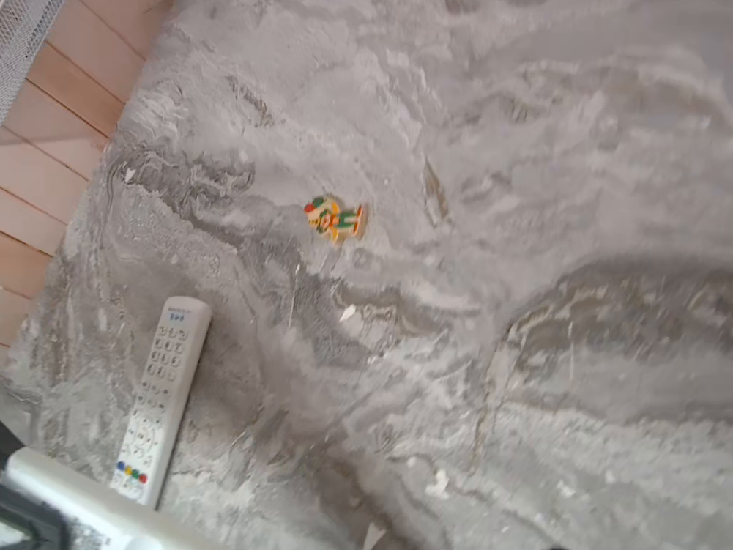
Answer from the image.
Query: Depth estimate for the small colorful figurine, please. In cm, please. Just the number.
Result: 36.9
